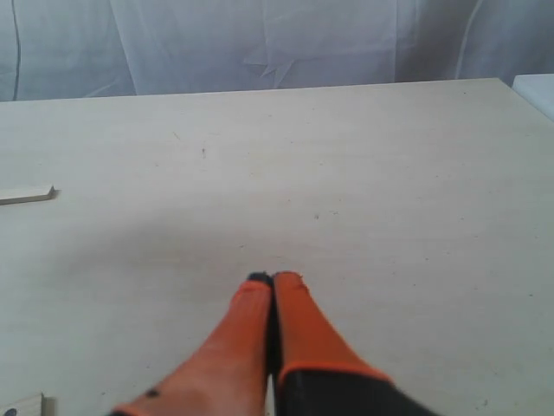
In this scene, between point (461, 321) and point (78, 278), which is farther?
point (78, 278)

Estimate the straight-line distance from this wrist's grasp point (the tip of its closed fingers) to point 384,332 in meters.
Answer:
0.216

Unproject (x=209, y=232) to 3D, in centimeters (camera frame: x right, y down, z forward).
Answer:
(-6.3, 4.0, 40.2)

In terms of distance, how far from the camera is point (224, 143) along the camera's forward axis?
535mm

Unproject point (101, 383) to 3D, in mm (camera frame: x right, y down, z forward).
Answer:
(-116, 129, 287)

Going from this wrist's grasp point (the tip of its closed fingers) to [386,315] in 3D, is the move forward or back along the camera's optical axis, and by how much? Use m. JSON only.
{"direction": "forward", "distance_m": 0.199}

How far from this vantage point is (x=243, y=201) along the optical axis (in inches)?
17.25

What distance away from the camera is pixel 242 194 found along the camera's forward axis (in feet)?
1.468

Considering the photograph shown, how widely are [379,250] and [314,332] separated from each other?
11.85 inches

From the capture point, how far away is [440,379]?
0.917 feet

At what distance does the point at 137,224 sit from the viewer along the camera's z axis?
415 millimetres

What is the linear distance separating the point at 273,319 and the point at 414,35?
2.347 ft

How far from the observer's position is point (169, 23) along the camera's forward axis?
71.3cm

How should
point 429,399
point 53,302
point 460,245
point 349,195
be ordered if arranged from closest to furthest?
1. point 429,399
2. point 53,302
3. point 460,245
4. point 349,195

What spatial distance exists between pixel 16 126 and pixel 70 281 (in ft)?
1.124

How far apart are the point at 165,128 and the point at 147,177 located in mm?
115

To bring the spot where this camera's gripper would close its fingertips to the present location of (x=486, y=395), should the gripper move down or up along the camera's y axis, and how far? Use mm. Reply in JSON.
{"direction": "down", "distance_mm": 97}

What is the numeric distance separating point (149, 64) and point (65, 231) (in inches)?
16.97

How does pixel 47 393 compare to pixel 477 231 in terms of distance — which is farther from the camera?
pixel 477 231

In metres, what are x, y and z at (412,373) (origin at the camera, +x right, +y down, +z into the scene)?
(0.090, 0.121, 0.283)

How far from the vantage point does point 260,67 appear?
0.748 m

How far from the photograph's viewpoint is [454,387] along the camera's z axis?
0.900ft

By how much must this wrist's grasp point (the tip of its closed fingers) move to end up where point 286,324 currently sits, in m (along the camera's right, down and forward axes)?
(0.003, -0.004, -0.031)

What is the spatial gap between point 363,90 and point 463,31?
0.734ft

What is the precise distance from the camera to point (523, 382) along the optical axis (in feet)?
0.902

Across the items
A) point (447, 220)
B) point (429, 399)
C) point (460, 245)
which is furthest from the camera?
point (447, 220)
